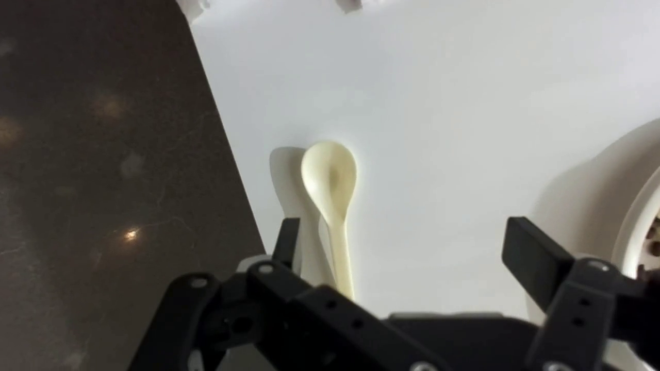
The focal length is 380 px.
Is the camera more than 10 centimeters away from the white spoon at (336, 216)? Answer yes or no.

yes

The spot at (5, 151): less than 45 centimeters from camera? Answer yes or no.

no

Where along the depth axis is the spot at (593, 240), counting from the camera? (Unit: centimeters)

25.7 centimeters.

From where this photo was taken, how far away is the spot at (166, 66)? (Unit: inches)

35.6 inches.

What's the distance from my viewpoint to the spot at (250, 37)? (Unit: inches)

The camera is 9.1 inches from the spot at (250, 37).

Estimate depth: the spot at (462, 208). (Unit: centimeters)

Somewhere near 25.1 centimeters.

